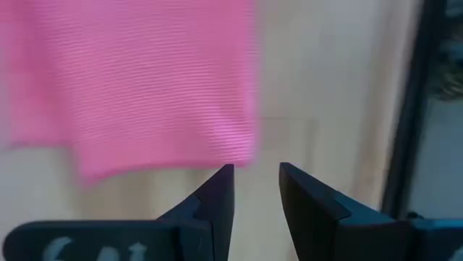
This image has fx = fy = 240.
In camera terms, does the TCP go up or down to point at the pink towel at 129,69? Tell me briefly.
Up, toward the pink towel at 129,69.
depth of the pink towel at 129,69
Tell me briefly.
Roughly 13.9 cm from the viewpoint.
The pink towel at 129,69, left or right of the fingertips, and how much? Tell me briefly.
7.3 cm left, approximately.
